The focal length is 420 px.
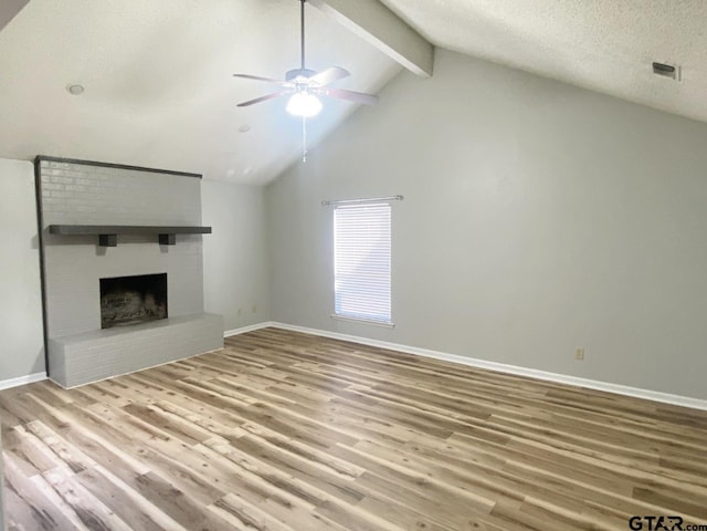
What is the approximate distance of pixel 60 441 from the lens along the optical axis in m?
3.11

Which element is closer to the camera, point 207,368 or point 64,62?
point 64,62

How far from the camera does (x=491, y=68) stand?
14.7 feet

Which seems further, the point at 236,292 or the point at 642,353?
the point at 236,292

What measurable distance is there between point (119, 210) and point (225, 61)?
2.28m

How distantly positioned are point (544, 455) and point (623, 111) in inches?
122

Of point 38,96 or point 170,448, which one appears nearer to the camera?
point 170,448

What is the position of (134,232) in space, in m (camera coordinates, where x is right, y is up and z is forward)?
(-2.57, 0.38, 4.87)

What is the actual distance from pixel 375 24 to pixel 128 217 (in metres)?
3.59

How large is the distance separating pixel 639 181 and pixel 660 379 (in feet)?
5.89

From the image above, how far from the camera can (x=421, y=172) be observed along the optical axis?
507 cm

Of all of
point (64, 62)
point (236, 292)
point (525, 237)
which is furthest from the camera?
point (236, 292)

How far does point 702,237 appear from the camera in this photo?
138 inches

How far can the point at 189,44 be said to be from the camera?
361cm

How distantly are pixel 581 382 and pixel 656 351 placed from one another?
0.72 m

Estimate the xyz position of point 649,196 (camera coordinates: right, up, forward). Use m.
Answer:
(2.64, 0.62, 3.72)

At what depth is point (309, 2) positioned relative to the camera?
3.21 m

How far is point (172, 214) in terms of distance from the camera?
554 cm

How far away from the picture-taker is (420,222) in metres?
5.12

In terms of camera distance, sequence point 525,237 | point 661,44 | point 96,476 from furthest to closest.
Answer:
1. point 525,237
2. point 96,476
3. point 661,44

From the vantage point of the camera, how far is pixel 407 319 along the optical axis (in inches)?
210

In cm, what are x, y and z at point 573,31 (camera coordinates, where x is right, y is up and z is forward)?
(128, 136, 242)

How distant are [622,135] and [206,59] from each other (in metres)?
3.89
